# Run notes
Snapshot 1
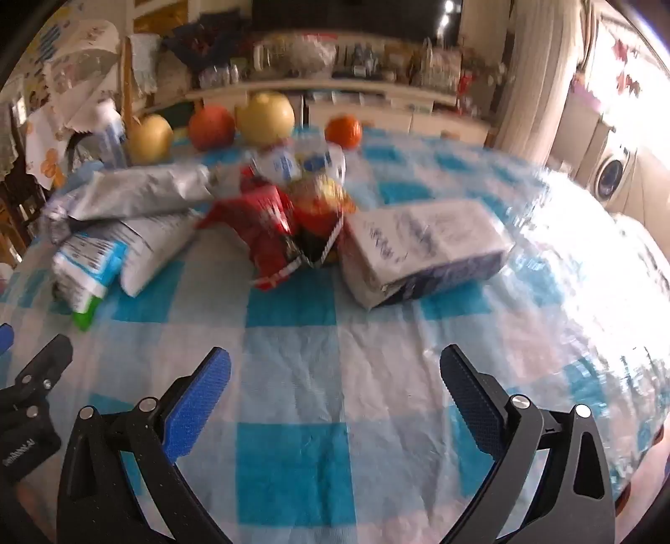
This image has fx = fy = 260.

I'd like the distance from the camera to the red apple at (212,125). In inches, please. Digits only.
11.2

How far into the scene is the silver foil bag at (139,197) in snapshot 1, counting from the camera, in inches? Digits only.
6.0

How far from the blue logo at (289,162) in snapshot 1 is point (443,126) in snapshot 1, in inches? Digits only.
54.6

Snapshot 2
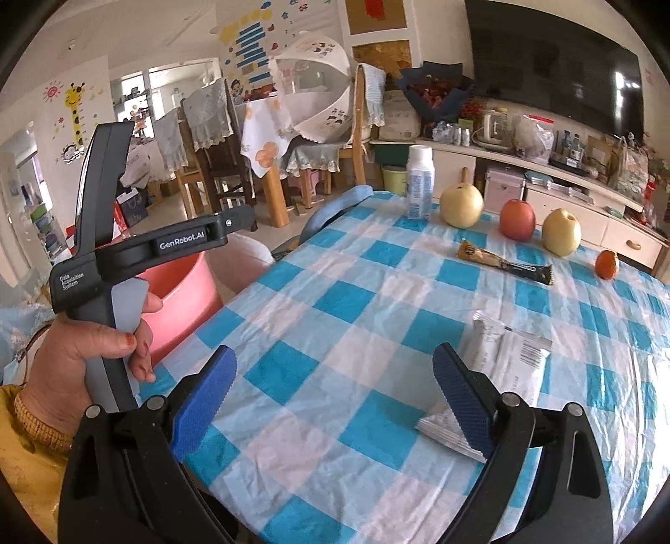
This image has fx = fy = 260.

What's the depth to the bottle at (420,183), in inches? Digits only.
15.9

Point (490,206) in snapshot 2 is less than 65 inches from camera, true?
Yes

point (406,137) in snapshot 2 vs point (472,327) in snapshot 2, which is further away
point (406,137) in snapshot 2

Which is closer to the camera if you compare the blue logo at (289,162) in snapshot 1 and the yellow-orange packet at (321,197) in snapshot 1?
yellow-orange packet

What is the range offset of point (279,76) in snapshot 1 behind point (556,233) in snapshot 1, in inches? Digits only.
28.2

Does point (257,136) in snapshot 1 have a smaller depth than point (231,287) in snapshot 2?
Yes

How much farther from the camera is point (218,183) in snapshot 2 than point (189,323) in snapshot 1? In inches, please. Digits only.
51.8

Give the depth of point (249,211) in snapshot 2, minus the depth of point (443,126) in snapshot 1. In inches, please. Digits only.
-39.5

